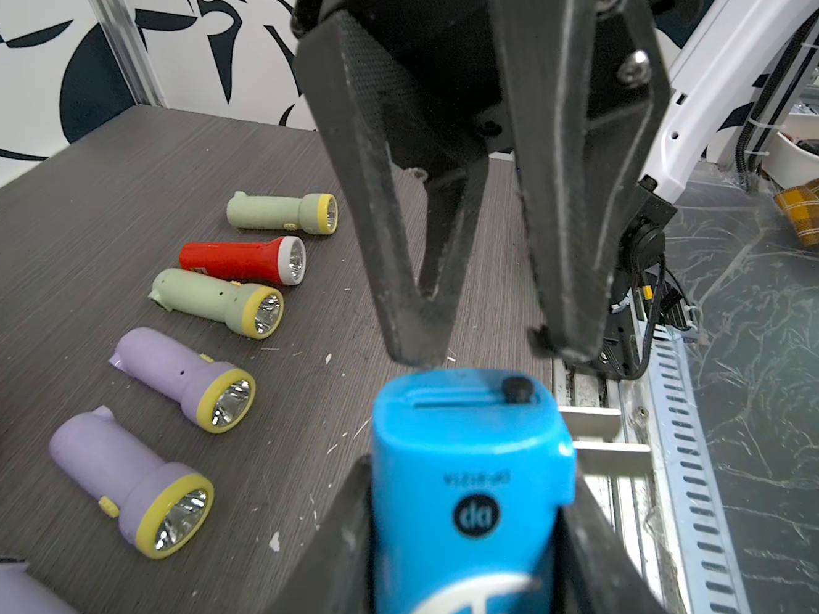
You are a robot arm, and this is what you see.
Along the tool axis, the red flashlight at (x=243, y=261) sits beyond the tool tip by 30.2 cm.
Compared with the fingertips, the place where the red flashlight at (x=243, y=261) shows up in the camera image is higher.
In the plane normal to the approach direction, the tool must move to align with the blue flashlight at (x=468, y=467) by 0.2 cm to the right and 2.7 cm up.
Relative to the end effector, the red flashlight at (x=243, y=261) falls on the left.
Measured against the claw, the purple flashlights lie left.
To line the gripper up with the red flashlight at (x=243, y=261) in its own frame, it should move 21.3 cm to the left and 11.2 cm down.
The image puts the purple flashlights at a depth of 32.3 cm.
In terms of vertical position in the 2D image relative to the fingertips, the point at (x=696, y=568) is further down.
